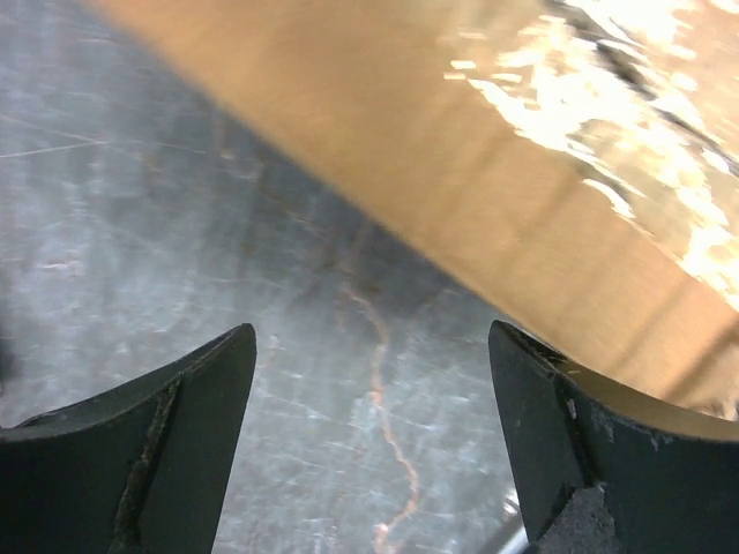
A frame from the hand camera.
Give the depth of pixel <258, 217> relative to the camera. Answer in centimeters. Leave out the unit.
23.8

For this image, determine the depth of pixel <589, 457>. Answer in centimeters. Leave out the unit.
8.1

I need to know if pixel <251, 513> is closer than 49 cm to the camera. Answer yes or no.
yes

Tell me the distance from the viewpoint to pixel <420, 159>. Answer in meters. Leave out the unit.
0.198

